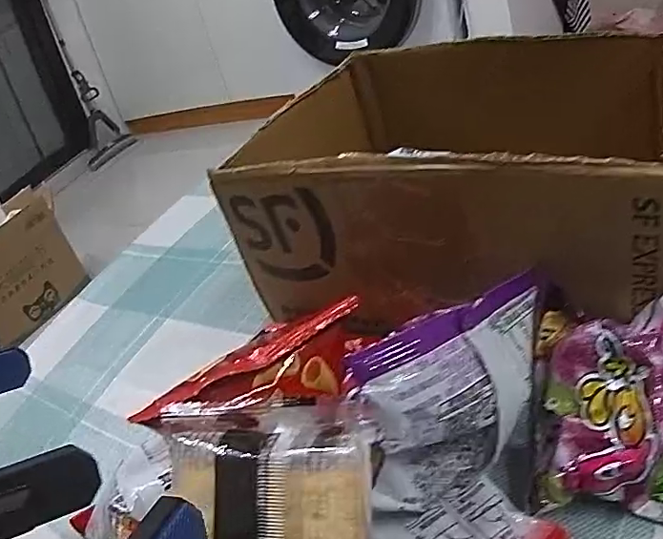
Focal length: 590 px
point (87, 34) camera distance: 252.1 cm.
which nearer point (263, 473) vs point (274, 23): Point (263, 473).
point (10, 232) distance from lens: 135.0 cm.
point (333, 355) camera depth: 19.8 cm.
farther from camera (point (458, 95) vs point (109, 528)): Point (458, 95).
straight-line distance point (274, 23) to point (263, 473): 200.8 cm.
